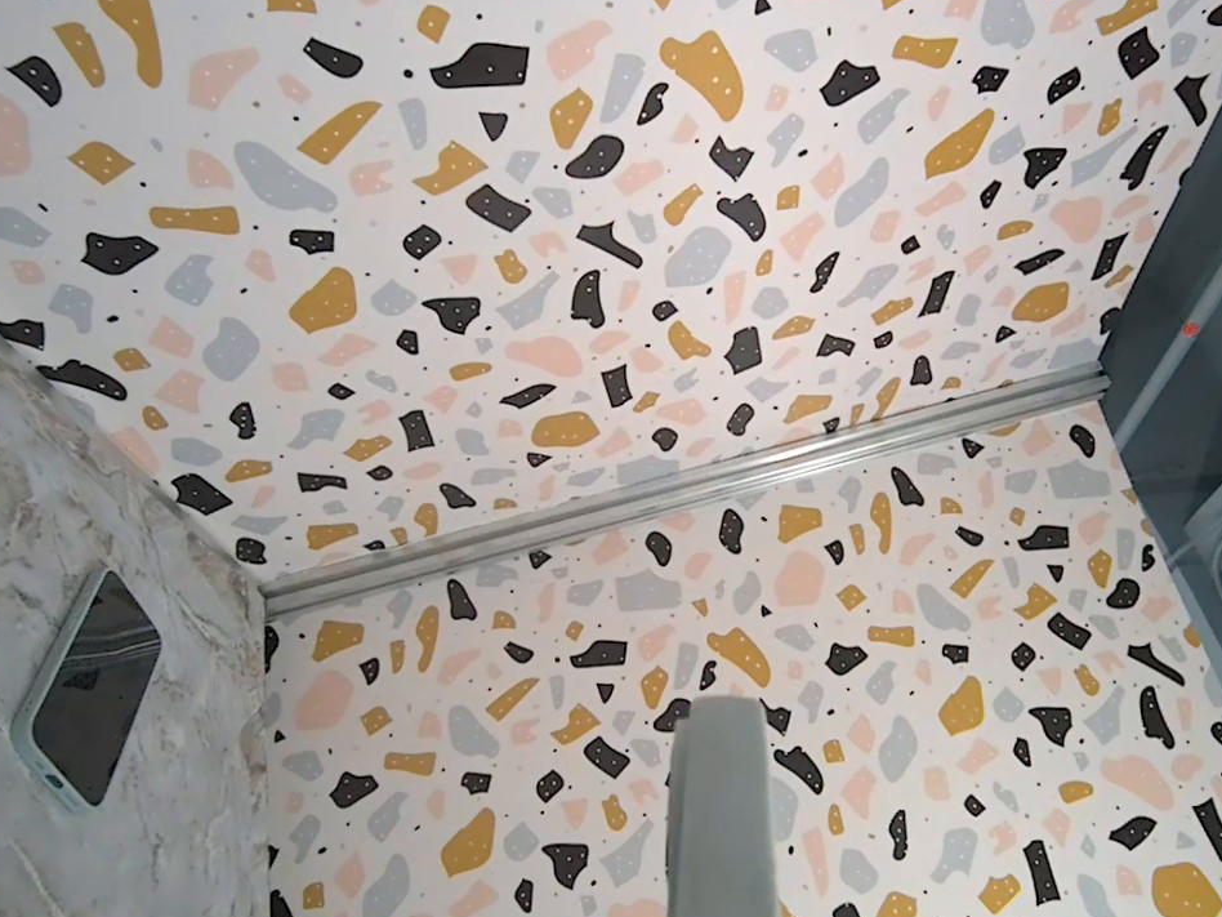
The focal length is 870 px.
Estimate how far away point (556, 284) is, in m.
0.691
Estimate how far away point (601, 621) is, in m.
0.915
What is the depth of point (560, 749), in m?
0.859
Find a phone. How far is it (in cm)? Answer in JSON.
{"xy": [76, 715], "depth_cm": 52.4}
